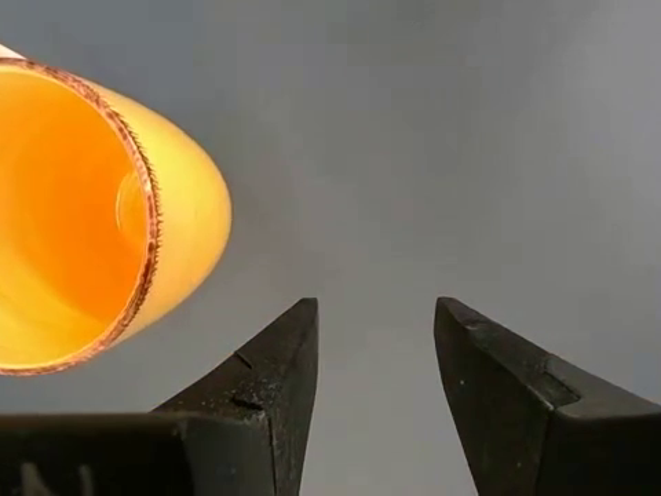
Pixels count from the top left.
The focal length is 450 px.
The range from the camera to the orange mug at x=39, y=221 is 17.5 centimeters.
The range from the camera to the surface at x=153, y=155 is 12.7 centimeters.
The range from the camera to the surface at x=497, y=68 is 20.4 centimeters.
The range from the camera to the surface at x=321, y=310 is 22.5 centimeters.
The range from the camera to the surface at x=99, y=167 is 20.0 centimeters.
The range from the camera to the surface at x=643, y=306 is 20.6 centimeters.
